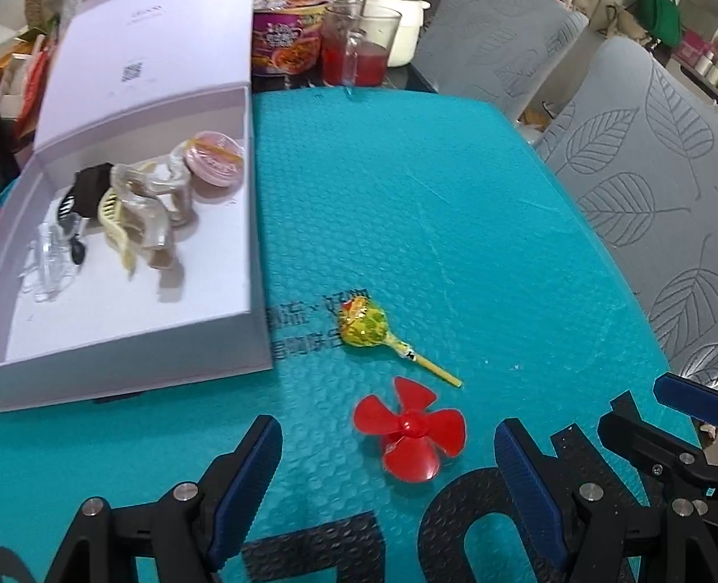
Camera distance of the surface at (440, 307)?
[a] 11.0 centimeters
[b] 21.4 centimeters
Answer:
b
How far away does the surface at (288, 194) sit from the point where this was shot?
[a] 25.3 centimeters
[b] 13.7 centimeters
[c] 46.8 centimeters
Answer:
a
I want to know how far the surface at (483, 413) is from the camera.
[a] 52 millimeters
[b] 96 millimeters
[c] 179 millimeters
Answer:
c
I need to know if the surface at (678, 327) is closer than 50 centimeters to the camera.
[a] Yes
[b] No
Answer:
a
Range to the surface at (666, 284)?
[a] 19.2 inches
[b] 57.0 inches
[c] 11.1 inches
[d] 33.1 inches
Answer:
c
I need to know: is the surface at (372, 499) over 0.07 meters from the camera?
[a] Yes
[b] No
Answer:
a
